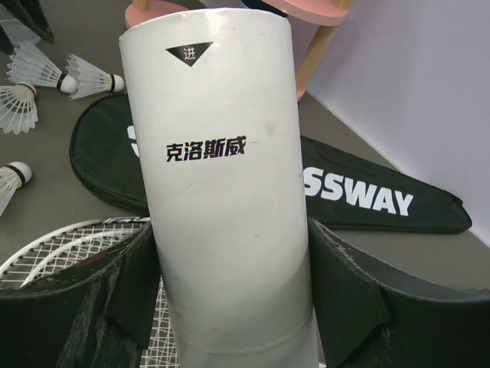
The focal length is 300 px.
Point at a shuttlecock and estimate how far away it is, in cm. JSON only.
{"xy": [31, 67], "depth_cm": 42.0}
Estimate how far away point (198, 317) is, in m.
0.107
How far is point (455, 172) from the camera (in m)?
0.581
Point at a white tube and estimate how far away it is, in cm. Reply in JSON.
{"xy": [210, 73], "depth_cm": 8.7}
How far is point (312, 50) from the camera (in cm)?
54.8
